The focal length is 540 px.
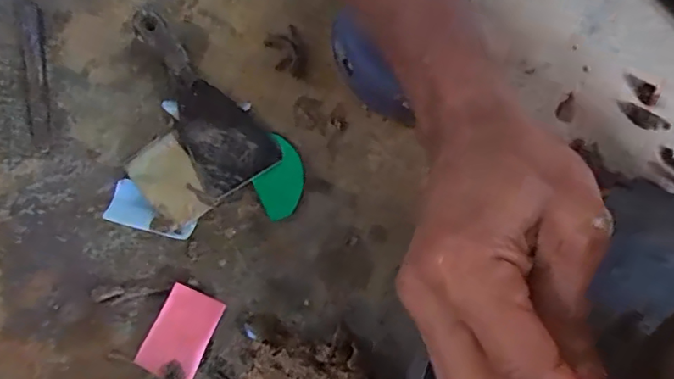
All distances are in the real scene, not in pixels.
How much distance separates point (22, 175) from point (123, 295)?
0.469ft

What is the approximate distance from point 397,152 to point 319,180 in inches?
2.99

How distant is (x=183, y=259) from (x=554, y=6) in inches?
17.17

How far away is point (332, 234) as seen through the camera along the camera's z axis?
466mm

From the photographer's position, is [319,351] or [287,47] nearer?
[319,351]

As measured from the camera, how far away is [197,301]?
431mm

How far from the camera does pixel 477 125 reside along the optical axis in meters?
0.24

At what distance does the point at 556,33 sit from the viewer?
54.6 centimetres

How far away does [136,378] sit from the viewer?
41.7cm

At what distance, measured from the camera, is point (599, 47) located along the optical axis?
0.54m

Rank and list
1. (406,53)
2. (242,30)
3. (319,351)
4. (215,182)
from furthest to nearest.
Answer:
(242,30) > (215,182) > (319,351) > (406,53)

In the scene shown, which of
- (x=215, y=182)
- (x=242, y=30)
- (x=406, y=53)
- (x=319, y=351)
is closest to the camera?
(x=406, y=53)

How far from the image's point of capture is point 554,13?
22.02 inches

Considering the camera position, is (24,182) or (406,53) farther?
(24,182)

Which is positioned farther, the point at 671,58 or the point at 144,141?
the point at 671,58

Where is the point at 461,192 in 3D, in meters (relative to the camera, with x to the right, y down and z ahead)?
(0.050, 0.001, 0.223)

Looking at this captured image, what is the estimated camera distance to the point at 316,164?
1.579 ft

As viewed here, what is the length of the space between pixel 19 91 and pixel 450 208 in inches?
16.97

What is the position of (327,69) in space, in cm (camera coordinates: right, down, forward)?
(-1.0, -11.0, 50.1)

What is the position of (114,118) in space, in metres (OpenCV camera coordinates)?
(-0.201, -0.064, 0.476)

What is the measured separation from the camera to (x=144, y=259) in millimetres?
443

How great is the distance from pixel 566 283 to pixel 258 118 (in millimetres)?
328

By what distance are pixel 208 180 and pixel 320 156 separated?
10.1cm
